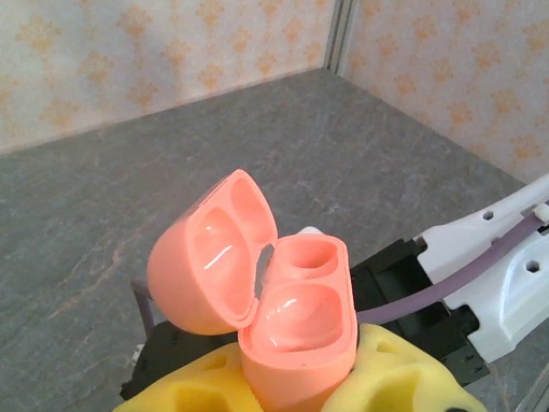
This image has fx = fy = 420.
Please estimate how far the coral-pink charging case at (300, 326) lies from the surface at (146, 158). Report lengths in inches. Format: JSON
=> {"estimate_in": 25.0}
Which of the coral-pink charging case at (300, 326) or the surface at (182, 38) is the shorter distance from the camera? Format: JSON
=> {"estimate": "coral-pink charging case at (300, 326)"}
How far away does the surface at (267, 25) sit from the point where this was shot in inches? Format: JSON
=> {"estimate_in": 33.7}
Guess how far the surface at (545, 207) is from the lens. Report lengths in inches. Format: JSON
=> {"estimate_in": 7.6}
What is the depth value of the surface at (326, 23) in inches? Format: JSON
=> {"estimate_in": 37.9}
